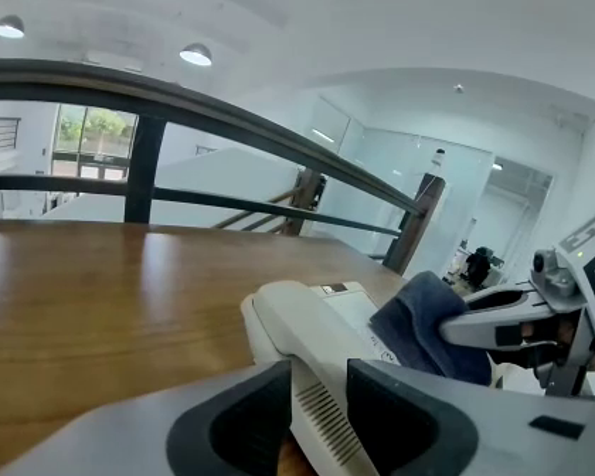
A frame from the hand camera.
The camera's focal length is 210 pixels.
The surface at (412, 126) vs the surface at (184, 170), which is nearer the lens?
=> The surface at (184, 170).
Given the surface at (140, 299) and the surface at (199, 95), return the one farther from the camera.
=> The surface at (199, 95).
For this image, determine the depth of the surface at (376, 157). In feet, please.
=> 16.5 feet.
From where this photo was taken, how far away is the surface at (342, 68), in feet?
=> 9.0 feet.
